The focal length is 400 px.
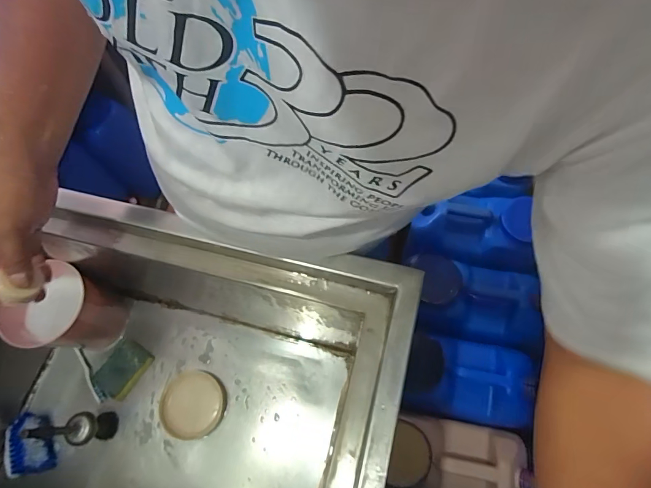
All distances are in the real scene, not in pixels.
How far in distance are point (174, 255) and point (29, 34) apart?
0.250 meters

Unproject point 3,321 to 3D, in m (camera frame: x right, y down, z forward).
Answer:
(-0.548, 0.132, 0.679)

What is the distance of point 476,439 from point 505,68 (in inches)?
33.72

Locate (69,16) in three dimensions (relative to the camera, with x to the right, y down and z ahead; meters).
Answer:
(-0.236, -0.210, 0.368)

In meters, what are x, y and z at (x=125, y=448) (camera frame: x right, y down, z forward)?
(-0.379, 0.387, 0.755)

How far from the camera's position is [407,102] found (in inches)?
8.33

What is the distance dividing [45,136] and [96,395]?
23.89 inches

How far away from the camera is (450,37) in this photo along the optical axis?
0.172 meters

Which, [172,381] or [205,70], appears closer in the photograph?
[205,70]

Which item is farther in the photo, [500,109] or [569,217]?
[569,217]

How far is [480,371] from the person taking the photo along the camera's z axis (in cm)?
83.2

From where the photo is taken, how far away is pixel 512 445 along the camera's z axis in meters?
0.784

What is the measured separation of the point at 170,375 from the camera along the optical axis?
79.1 centimetres

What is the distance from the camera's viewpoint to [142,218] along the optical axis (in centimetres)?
59.4

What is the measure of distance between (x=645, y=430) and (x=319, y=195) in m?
0.266

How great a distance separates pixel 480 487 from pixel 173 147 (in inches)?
33.06

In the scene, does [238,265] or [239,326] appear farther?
[239,326]

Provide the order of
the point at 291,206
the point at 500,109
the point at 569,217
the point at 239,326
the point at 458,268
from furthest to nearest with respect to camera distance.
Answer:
the point at 458,268 > the point at 239,326 > the point at 291,206 > the point at 569,217 > the point at 500,109

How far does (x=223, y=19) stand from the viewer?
225 mm

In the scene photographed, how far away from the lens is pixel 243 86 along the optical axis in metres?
0.264

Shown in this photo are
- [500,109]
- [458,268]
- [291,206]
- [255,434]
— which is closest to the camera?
[500,109]

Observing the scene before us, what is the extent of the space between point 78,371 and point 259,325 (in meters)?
0.375

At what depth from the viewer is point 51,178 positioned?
38.4cm
